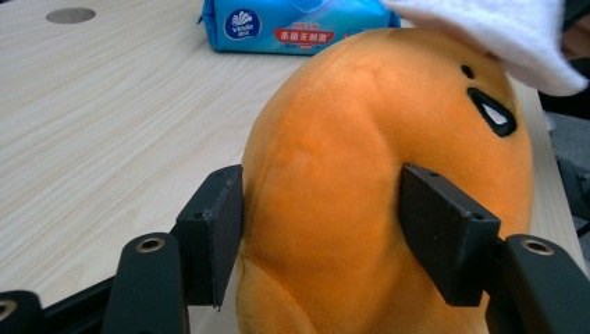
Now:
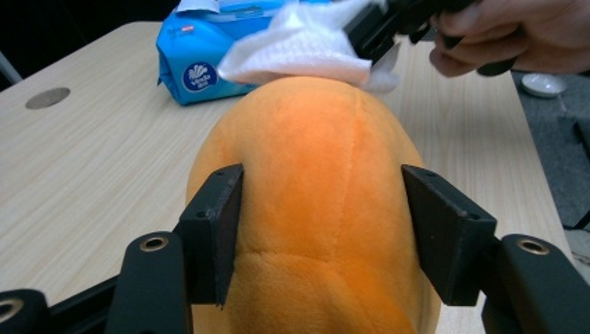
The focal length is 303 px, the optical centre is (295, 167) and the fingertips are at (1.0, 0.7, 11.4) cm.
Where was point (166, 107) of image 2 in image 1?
[198, 50]
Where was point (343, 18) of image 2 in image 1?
out of view
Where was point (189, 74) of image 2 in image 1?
[233, 19]
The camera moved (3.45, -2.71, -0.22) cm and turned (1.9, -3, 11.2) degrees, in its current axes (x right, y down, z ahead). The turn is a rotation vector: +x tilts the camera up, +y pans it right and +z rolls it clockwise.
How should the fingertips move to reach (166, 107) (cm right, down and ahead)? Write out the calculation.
In image 1: (198, 50)
Lens distortion: small
Without the rotation = (198, 50) rotated by (-1.9, 3, -11.2) degrees = (197, 82)
Shift in x = 197 - 166 = 31 px
Pixels from centre = 197 - 295 = -98 px
Depth = (focal length * move right - pixels from centre * move ahead) / shift = (303 * 3.45 - (-98) * (-0.22)) / 31 = (1045.35 - 21.56) / 31 = 1023.79 / 31 = 33.0 cm
Right of the camera = (x - centre x) * depth / focal length = (166 - 295) * 33.0 / 303 = -14.0 cm
Down from the camera = (y - centre y) * depth / focal length = (107 - 167) * 33.0 / 303 = -6.5 cm
Offset = (right, down, depth) - fingertips = (-14.0, -6.5, 33.0) - (1.0, 0.7, 11.4) = (-15.0, -7.2, 21.6) cm
Between the fingers? no
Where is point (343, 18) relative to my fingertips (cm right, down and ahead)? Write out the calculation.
In image 1: out of view, so can't triangulate
Depth ≈ 14.2 cm
Right of the camera = (x - centre x) * depth / focal length = (343 - 295) * 14.2 / 303 = 2.2 cm
Down from the camera = (y - centre y) * depth / focal length = (18 - 167) * 14.2 / 303 = -7.0 cm
Offset = (right, down, depth) - fingertips = (2.2, -7.0, 14.2) - (1.0, 0.7, 11.4) = (1.2, -7.7, 2.8) cm
Between the fingers? no
